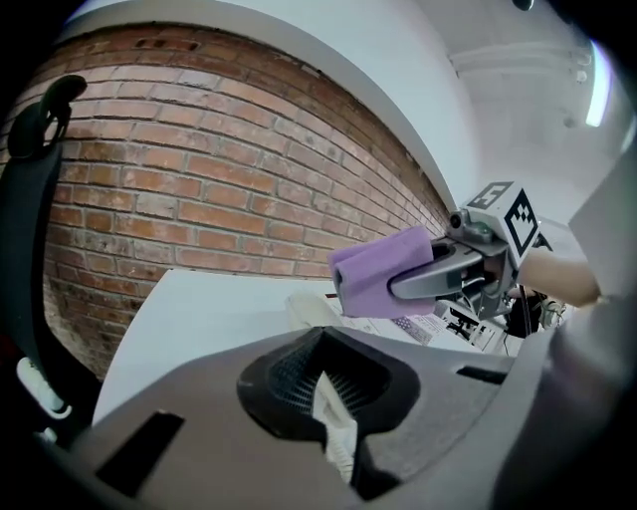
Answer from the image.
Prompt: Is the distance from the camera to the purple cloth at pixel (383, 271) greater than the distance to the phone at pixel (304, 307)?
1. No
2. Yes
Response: 1. No

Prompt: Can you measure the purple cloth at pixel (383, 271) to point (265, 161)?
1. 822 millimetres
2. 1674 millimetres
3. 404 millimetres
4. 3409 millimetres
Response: 3. 404 millimetres

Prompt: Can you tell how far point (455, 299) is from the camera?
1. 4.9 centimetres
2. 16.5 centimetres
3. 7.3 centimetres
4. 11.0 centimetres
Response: 2. 16.5 centimetres

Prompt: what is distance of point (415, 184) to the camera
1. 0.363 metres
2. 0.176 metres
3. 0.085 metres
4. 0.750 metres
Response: 4. 0.750 metres

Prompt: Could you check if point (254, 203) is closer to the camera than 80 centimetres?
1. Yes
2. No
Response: 1. Yes

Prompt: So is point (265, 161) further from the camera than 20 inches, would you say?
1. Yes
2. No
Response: 2. No

